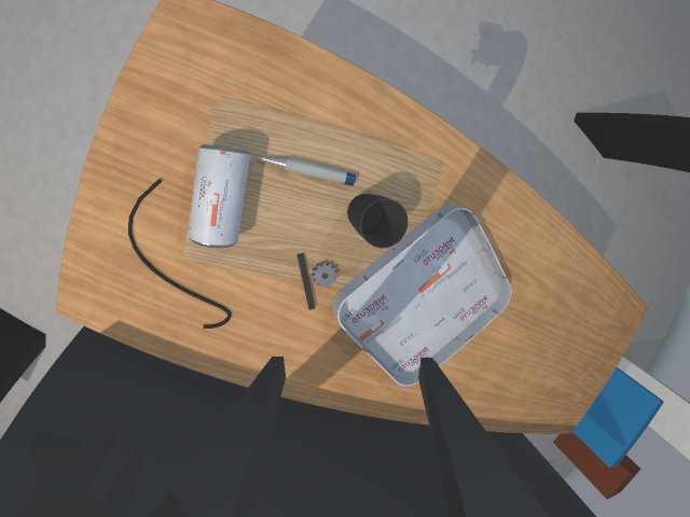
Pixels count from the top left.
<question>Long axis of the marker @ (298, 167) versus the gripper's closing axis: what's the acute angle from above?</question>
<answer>Approximately 15 degrees</answer>
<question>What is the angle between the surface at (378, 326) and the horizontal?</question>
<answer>Approximately 0 degrees</answer>
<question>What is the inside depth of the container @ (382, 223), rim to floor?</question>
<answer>Approximately 3.1 inches</answer>
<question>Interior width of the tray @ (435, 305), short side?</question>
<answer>Approximately 9.0 inches</answer>
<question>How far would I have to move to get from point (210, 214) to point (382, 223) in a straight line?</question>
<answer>Approximately 9.4 inches</answer>
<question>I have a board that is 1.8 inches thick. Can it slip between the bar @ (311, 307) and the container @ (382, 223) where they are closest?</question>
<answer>Yes</answer>
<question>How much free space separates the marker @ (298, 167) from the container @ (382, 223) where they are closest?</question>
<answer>Approximately 0.7 inches</answer>
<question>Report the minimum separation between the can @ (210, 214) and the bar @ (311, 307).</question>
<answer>Approximately 3.5 inches</answer>
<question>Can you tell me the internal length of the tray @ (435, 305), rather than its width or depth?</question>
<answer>Approximately 10.4 inches</answer>
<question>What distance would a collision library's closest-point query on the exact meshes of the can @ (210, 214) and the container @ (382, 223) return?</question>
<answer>Approximately 5.6 inches</answer>
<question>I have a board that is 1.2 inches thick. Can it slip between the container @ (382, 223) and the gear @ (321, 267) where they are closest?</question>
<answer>Yes</answer>
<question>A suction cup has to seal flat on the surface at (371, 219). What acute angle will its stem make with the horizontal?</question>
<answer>Approximately 89 degrees</answer>
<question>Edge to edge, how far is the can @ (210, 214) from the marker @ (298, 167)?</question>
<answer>Approximately 0.6 inches</answer>
